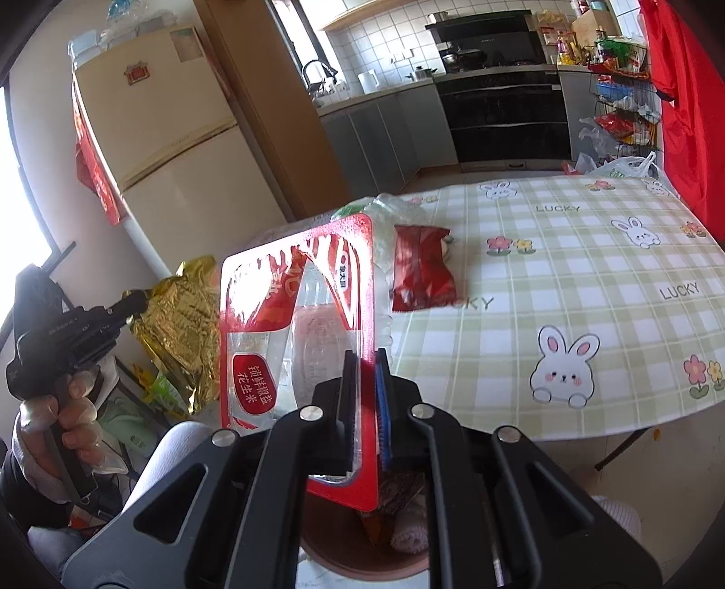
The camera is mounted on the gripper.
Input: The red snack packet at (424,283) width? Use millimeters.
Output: About 75 mm
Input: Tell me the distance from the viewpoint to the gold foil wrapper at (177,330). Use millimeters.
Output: About 219 mm
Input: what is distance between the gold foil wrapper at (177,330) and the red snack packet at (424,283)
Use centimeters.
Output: About 30.0 cm
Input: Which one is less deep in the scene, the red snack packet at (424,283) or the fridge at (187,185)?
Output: The red snack packet
